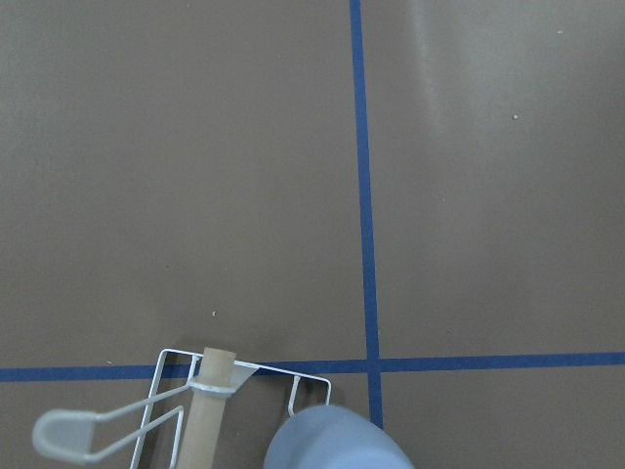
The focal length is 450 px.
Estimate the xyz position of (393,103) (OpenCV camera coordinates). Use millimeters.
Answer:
(73, -121, 411)

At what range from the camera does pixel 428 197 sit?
0.392m

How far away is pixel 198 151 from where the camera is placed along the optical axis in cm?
39.5

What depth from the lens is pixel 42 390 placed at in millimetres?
348

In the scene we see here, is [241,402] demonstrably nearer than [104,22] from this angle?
Yes

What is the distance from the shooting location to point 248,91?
1.343 feet

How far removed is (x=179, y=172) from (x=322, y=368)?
0.669ft

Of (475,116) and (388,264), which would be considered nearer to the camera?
(388,264)

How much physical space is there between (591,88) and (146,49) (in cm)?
41.3

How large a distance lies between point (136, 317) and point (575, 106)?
0.428m

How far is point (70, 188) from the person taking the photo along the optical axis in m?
0.384

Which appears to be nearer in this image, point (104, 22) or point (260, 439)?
point (260, 439)

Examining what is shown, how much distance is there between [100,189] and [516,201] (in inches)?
14.06

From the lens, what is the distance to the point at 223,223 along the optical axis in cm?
38.1

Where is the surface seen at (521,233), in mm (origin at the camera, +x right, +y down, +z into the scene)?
(179, -3, 388)

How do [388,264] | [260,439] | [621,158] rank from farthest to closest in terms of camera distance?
[621,158] > [388,264] > [260,439]

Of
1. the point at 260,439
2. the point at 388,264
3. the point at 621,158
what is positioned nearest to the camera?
the point at 260,439

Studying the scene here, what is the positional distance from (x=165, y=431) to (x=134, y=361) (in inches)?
2.31

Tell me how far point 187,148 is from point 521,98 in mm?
306

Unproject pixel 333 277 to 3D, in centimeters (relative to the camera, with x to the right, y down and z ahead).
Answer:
(1.7, 3.4, 37.4)

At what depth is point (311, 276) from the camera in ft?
1.227

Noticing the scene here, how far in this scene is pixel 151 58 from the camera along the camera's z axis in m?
0.414

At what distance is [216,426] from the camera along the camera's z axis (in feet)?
0.601
